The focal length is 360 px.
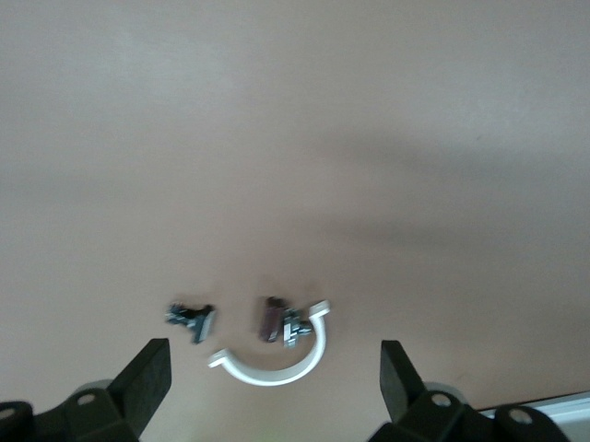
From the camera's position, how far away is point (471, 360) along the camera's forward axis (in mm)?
574

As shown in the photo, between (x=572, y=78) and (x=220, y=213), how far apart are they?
477 millimetres

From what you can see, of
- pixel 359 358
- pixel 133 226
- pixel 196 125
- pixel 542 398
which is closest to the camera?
pixel 196 125

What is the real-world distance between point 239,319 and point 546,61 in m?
0.531

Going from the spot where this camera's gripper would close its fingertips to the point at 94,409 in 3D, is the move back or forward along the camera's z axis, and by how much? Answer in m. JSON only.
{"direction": "back", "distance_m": 0.065}

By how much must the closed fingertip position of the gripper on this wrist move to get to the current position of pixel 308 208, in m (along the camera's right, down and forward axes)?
(0.024, -0.084, 0.321)

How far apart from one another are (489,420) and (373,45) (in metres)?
0.420

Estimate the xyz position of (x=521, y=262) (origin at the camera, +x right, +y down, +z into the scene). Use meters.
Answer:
(0.328, 0.056, 0.520)

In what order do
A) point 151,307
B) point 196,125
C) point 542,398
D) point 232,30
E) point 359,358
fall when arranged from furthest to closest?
point 542,398
point 359,358
point 151,307
point 196,125
point 232,30

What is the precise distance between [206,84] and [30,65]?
0.677ft

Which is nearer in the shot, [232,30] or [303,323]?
[232,30]

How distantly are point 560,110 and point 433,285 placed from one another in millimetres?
282

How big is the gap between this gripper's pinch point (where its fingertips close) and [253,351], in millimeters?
419

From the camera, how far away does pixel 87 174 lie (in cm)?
46.1

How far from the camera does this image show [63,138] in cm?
44.6

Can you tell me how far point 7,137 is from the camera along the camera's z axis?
1.455 feet

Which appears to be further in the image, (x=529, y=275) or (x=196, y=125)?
(x=529, y=275)

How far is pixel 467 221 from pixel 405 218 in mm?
89

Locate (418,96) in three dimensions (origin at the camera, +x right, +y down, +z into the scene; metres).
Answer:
(0.149, -0.160, 0.442)

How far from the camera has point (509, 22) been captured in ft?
1.372

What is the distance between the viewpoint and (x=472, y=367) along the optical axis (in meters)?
0.579

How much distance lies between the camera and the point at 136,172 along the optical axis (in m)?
0.462

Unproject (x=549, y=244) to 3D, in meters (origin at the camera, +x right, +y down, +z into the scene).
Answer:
(0.364, 0.028, 0.512)

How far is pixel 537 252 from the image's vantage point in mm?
516

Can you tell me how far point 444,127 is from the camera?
0.455m

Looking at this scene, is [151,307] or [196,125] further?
[151,307]

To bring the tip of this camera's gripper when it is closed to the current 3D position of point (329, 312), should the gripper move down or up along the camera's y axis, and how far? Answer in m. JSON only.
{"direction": "down", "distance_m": 0.070}
